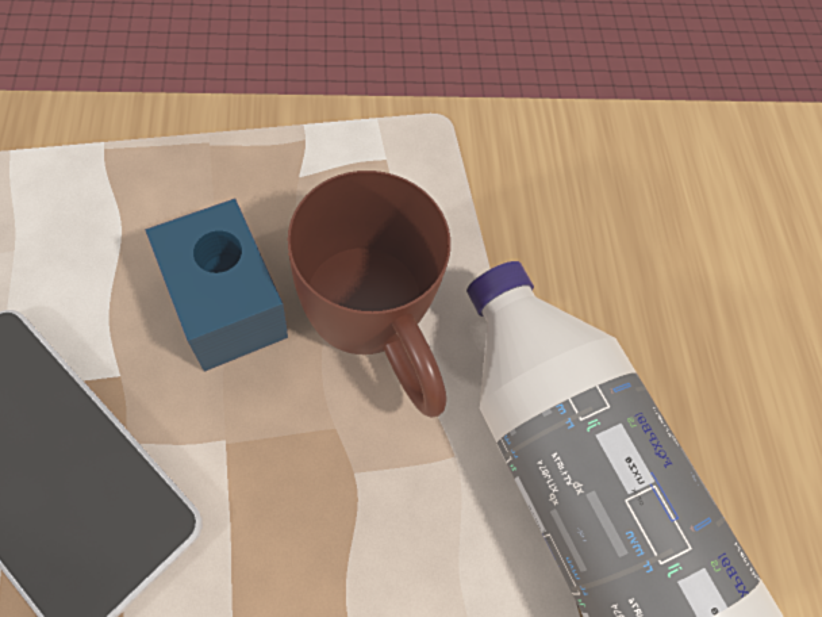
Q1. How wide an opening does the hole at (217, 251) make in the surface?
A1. 2 cm.

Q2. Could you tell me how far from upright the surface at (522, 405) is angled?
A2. 41 deg.

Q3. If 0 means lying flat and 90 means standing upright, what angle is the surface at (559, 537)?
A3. 77 deg.

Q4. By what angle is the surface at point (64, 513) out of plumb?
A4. 90 deg.

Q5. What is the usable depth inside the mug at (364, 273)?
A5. 6 cm.

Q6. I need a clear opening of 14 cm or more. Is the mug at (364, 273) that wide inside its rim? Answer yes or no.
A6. No.

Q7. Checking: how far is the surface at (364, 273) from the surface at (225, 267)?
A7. 7 cm.

